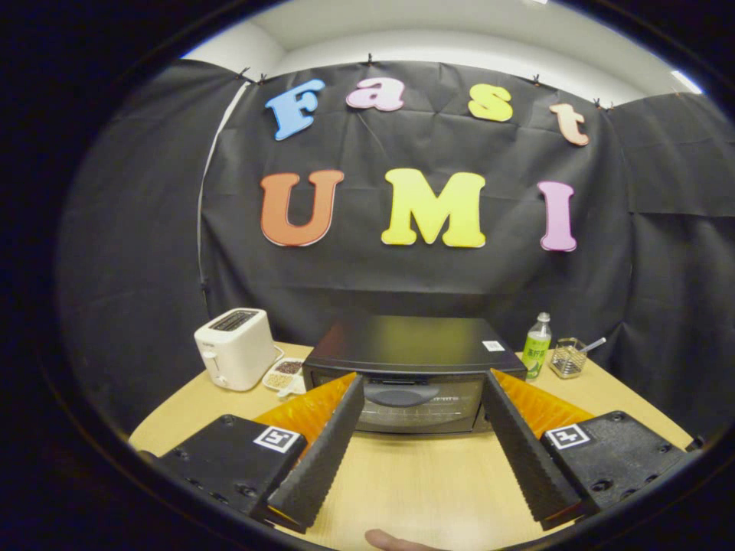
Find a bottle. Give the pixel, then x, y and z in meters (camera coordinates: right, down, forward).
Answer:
[537, 347], at (0.365, 0.183, 0.437)

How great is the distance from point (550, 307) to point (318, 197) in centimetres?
93.3

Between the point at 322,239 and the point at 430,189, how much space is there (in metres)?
0.411

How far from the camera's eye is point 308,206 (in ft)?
2.712

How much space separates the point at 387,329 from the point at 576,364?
0.500 m

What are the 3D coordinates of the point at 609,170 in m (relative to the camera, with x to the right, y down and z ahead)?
(1.036, -0.591, 0.626)

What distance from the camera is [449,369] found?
29.5 centimetres

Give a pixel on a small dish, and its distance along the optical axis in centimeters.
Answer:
(285, 375), 52.8 centimeters

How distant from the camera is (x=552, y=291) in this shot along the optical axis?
70.7cm

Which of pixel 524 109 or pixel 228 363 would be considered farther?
pixel 524 109

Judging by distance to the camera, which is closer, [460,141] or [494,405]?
[494,405]

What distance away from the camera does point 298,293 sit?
0.826 meters

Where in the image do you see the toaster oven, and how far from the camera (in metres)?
[412,375], 0.292 metres

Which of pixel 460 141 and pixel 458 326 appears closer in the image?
pixel 458 326

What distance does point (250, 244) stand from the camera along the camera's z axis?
0.838 m

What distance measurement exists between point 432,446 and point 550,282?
28.95 inches

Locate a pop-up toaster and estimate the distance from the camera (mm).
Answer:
(234, 348), 448 mm

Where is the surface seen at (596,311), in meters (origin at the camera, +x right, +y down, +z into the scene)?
(0.883, 0.160, 0.670)

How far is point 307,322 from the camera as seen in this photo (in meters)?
0.826

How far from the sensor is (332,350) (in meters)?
0.359

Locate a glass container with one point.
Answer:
[568, 358]

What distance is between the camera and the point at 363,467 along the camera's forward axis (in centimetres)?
27.6

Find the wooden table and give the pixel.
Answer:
(416, 474)
